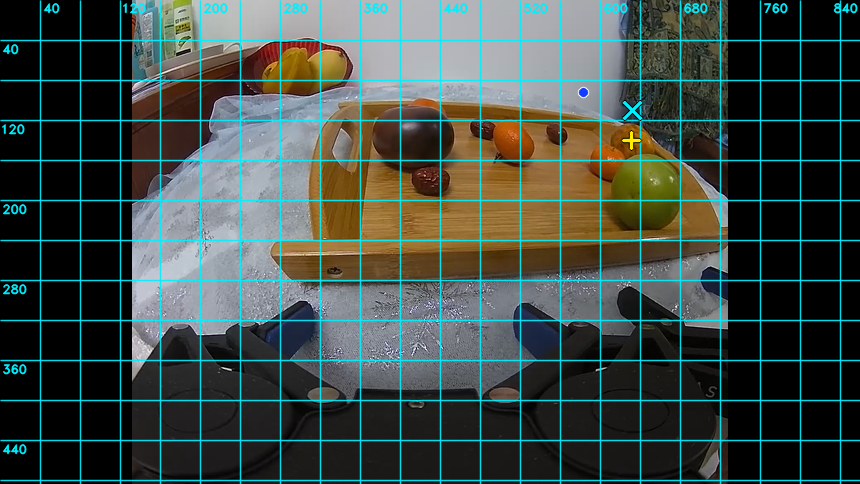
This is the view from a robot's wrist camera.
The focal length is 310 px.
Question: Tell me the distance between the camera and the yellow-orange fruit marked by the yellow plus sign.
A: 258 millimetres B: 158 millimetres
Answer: A

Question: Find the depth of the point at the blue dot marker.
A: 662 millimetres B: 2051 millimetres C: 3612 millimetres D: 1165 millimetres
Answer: A

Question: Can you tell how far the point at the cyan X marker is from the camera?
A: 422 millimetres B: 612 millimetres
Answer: B

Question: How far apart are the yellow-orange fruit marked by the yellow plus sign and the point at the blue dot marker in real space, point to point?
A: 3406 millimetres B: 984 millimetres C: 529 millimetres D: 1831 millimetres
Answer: C

